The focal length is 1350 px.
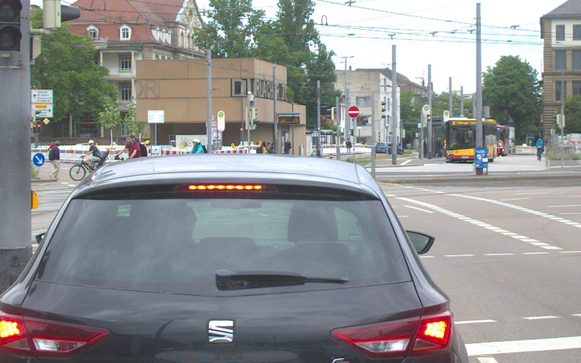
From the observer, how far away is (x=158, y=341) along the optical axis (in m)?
4.21

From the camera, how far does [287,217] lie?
15.6ft

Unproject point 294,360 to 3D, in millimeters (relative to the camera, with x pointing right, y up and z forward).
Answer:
(13, -552, 4216)

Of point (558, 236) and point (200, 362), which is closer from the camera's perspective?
point (200, 362)

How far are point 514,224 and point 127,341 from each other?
2226 centimetres

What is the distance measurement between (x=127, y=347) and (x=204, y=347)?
0.24 meters

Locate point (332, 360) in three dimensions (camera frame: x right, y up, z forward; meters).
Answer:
(0.13, -0.56, 4.25)

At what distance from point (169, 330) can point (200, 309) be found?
14 centimetres

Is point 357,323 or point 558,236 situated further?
point 558,236

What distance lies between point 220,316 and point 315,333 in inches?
12.8

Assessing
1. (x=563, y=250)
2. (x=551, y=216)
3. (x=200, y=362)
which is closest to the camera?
(x=200, y=362)

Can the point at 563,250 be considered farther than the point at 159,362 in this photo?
Yes

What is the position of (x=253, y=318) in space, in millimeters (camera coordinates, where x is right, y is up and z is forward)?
(-115, -423, 4200)

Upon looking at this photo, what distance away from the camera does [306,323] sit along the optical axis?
4175mm

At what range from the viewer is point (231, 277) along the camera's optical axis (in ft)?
14.1

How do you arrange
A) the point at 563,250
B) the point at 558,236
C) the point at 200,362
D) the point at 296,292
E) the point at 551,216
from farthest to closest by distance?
the point at 551,216 > the point at 558,236 > the point at 563,250 > the point at 296,292 > the point at 200,362

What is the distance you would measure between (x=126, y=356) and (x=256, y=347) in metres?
0.40

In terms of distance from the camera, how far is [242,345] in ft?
14.0

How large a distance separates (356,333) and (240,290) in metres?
0.40

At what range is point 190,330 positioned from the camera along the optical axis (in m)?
4.21

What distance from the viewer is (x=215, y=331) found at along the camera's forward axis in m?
4.21

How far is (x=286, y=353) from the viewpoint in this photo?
4.15 meters

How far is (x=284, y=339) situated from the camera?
13.9ft
